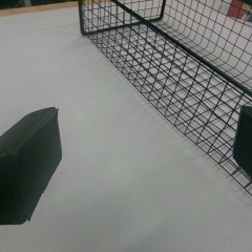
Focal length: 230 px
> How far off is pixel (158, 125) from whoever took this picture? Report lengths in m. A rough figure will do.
0.22 metres
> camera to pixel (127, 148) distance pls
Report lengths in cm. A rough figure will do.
20 centimetres
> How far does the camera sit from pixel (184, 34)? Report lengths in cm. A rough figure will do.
36 centimetres
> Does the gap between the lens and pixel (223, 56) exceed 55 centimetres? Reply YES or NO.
NO
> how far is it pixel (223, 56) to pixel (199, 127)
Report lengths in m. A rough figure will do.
0.17 metres
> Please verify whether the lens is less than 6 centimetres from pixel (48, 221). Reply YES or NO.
NO
